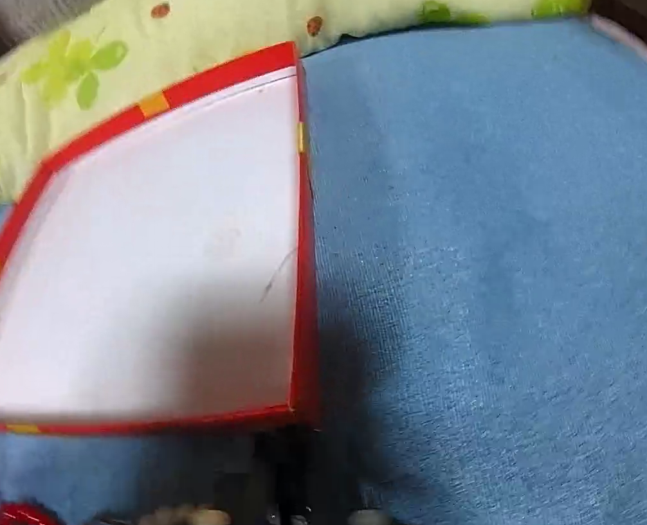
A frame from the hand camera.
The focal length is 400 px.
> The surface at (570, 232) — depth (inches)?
6.2 inches
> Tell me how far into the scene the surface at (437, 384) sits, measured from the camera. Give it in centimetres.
13.0 centimetres
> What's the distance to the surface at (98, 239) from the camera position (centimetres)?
22.9 centimetres
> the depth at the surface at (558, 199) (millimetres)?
169 millimetres
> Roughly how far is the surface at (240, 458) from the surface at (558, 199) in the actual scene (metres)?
0.185 metres
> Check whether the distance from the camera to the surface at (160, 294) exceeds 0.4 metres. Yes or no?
no
